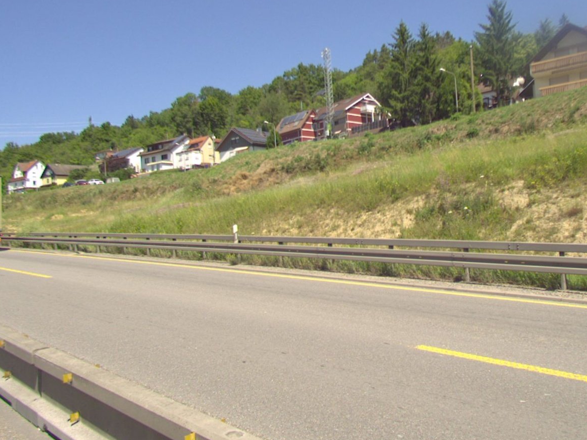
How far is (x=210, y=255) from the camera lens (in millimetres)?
17579

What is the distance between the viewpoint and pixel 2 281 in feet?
46.1

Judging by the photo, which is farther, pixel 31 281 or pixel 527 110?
pixel 527 110

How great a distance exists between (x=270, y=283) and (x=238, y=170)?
45180mm

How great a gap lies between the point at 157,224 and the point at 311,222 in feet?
39.0

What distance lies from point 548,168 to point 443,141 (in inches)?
965

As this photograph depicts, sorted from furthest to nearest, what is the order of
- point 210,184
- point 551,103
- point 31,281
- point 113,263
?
point 210,184, point 551,103, point 113,263, point 31,281

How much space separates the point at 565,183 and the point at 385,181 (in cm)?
693

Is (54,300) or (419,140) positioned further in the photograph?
(419,140)

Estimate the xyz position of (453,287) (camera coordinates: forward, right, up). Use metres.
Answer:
(9.45, 3.12, -1.28)

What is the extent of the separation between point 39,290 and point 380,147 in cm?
3774

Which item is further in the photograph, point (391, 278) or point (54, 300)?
point (391, 278)

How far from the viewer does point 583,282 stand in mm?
8806

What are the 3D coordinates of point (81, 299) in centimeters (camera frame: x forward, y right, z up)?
(1012, -399, -146)

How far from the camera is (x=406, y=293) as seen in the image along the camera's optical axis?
9.41 meters

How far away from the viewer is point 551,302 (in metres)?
7.82

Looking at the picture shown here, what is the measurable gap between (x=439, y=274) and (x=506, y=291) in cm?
221

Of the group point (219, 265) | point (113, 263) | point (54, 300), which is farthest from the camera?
point (113, 263)

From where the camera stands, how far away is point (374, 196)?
62.8 ft

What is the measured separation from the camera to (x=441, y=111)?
5690cm

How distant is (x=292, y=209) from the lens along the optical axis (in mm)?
22402

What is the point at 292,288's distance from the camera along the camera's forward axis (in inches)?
418

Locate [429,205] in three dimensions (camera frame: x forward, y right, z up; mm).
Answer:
(17136, 4783, 481)
